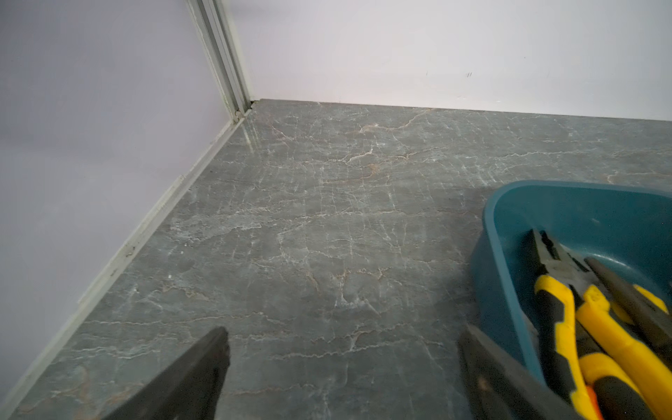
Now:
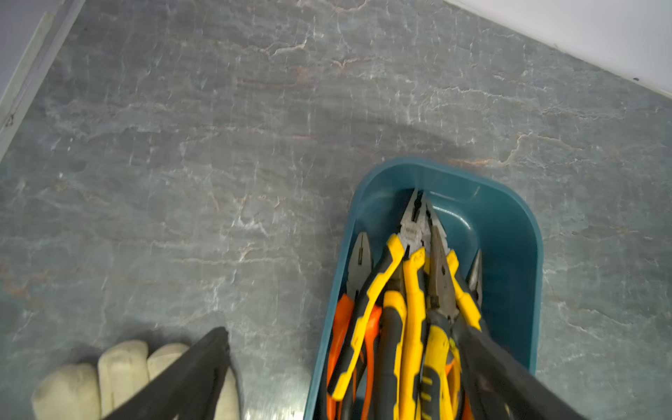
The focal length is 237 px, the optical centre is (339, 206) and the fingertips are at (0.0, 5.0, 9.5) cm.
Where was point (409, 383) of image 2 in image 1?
out of view
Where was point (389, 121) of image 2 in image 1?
[466, 187]
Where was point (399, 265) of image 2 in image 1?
[575, 313]
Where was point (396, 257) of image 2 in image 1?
[565, 299]
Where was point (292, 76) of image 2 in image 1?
[367, 171]
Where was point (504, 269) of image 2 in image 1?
out of view
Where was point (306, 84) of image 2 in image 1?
[380, 174]
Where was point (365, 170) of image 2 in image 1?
[463, 229]
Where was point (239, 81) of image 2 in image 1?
[324, 181]
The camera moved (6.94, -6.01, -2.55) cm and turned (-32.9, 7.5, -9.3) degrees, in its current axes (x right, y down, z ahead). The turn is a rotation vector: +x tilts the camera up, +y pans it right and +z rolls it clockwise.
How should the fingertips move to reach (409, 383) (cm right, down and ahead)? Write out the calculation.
Match in image 1: out of view, so can't triangulate
Estimated depth ≈ 17.5 cm
Right of the camera ≈ 5.2 cm
Down from the camera ≈ 12.2 cm
From the fingertips = (right, down, depth) − fingertips = (5.2, 12.2, 17.5) − (0.0, 5.0, 9.5) = (5.2, 7.2, 8.0) cm
Between the fingers? no
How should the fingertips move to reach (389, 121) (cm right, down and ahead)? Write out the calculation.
Match in image 1: (466, 187)
Lens distortion: small
Corrected for the turn = (466, 187) rotated by (32.9, -7.5, 9.3) degrees = (463, 57)
Disparity in x = 463 − 389 = 74 px
Pixels from centre = 463 − 339 = 124 px
Depth = (focal length × move right − pixels from centre × move ahead) / disparity = (237 × 6.94 − 124 × (-2.55)) / 74 = (1644.78 − (-316.2)) / 74 = 1960.98 / 74 = 26.5 cm
Right of the camera ≈ 5.7 cm
Down from the camera ≈ -8.9 cm
From the fingertips = (right, down, depth) − fingertips = (5.7, -8.9, 26.5) − (0.0, 5.0, 9.5) = (5.7, -13.9, 17.0) cm
Between the fingers? no
